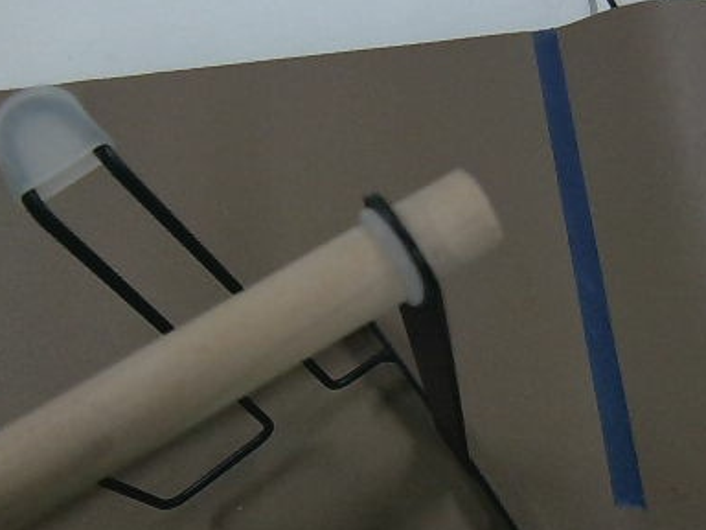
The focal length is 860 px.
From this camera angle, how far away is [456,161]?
0.337m

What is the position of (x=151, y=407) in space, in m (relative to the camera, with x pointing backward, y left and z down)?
(-0.125, 0.029, 0.021)

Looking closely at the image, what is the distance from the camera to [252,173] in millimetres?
346

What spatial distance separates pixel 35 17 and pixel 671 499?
0.447m

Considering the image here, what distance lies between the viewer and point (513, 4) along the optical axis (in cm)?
49.3

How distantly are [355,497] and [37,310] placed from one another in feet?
0.466

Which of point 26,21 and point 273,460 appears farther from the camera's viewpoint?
point 26,21

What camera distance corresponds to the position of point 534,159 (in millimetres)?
333

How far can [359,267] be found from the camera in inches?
5.13

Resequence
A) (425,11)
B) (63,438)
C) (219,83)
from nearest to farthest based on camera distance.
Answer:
1. (63,438)
2. (219,83)
3. (425,11)

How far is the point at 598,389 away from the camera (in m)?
0.295

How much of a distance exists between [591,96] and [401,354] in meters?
0.131

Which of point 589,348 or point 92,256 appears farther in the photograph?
point 92,256

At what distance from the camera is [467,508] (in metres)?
0.282

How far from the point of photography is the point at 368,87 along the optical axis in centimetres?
35.5

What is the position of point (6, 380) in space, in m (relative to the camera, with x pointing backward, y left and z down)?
(-0.324, 0.127, 0.043)

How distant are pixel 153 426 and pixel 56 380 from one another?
0.695 ft

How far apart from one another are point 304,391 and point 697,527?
142 mm

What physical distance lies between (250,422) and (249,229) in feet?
0.252

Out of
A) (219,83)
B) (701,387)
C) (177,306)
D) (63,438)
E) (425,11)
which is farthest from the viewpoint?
(425,11)

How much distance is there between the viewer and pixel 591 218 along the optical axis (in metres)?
0.321

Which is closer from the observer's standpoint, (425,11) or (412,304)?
(412,304)

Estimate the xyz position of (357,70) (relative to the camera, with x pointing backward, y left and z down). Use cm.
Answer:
(-35.9, -0.2, -8.0)
